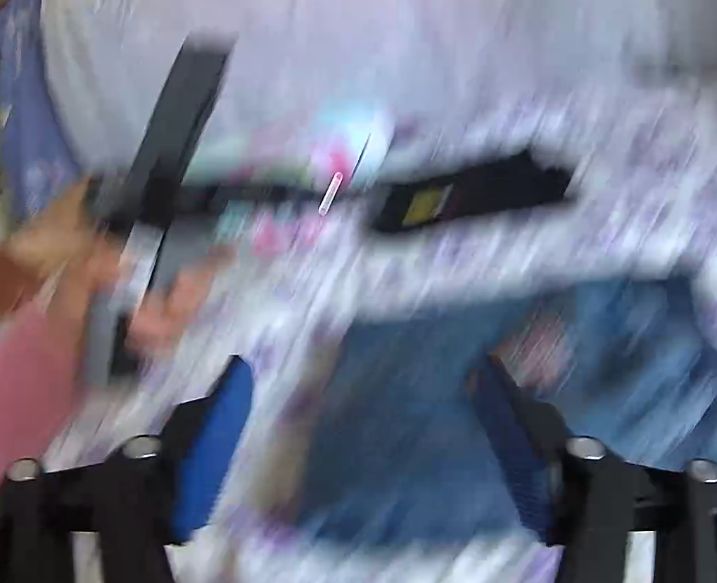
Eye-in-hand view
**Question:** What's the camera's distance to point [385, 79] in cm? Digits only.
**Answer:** 80.3

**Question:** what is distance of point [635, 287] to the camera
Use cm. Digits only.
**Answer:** 23.7

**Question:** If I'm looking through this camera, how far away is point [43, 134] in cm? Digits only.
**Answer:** 109.5

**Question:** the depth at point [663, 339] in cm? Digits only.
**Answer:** 20.0

